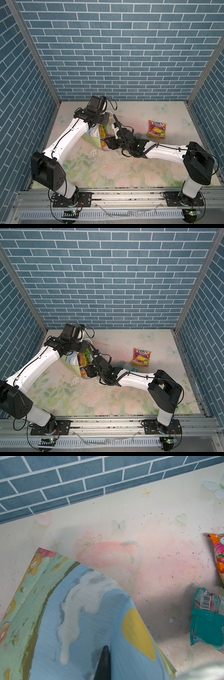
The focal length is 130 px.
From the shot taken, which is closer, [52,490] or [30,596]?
[30,596]

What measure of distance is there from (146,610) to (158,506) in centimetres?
30.6

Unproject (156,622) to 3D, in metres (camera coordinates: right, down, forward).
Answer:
(0.111, 0.130, 0.309)

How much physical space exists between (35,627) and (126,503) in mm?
401

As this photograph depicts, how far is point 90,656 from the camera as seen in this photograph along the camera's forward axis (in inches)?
4.01

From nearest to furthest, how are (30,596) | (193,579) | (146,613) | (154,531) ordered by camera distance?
(30,596) → (146,613) → (193,579) → (154,531)

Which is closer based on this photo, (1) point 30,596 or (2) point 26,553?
(1) point 30,596

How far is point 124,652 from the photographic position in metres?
0.065

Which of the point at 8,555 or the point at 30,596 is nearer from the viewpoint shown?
the point at 30,596

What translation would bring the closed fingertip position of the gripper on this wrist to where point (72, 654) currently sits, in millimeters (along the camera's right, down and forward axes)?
(-34, 17, 22)

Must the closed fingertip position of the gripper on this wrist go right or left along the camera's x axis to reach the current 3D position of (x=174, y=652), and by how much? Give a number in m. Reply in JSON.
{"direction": "right", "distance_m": 0.151}

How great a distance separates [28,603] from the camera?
189 mm

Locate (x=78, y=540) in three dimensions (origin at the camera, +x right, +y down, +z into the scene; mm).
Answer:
(-99, -75, 379)

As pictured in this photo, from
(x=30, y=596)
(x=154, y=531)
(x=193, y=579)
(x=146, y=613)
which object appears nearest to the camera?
(x=30, y=596)

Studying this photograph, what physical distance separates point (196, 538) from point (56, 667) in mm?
442

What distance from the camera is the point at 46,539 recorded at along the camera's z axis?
37.9 centimetres

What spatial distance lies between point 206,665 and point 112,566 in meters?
0.317

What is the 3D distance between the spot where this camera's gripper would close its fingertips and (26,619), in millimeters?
145

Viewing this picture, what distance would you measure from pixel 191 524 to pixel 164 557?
0.138 metres

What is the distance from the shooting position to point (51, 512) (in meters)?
0.408

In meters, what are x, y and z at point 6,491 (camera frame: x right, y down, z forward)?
(-0.285, -0.191, 0.351)

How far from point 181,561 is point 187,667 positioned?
24.8 centimetres

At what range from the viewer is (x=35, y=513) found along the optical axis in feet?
1.403

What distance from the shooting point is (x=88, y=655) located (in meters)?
0.103

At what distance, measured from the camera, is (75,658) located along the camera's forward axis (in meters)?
0.108

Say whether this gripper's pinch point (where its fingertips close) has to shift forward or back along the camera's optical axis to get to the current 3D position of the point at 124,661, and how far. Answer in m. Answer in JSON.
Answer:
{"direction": "back", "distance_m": 0.028}

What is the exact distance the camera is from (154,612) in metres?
0.317
